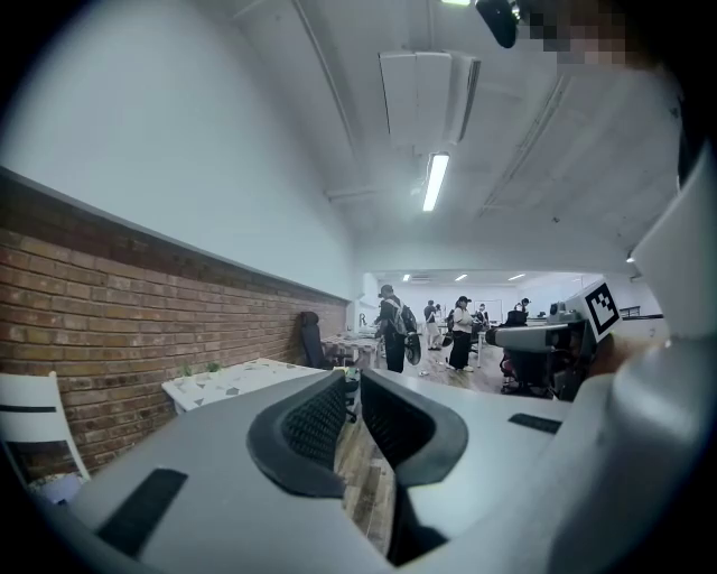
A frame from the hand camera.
**Question:** Is distance camera to the spot at (360, 306) smaller than 8 metres? Answer yes or no.
**Answer:** yes

**Question:** Is distance camera to the spot at (356, 228) smaller than 2 metres? Answer yes or no.
**Answer:** no

**Question:** Is distance camera to the spot at (419, 138) smaller than 0.5 metres? Answer yes or no.
**Answer:** no

